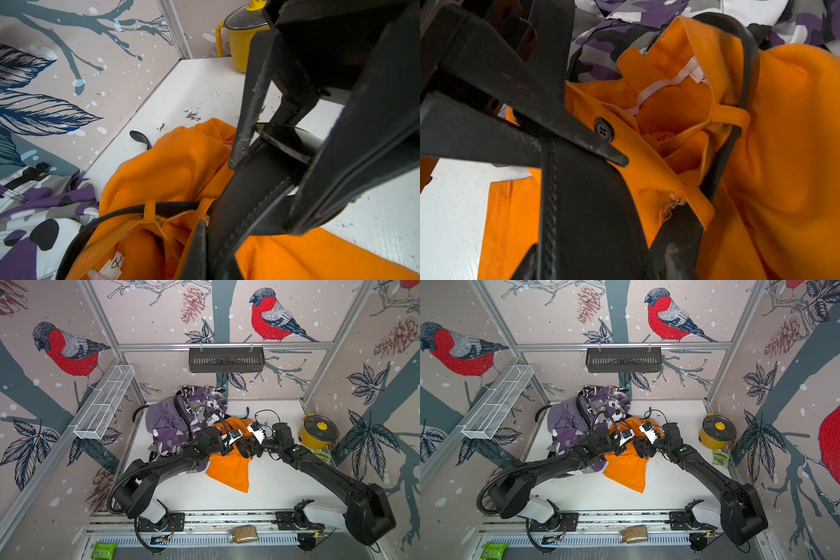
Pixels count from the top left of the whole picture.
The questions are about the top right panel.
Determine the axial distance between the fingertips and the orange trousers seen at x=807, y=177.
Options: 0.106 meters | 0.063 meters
0.063 meters
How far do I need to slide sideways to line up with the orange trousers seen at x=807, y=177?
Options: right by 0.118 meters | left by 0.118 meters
right by 0.118 meters
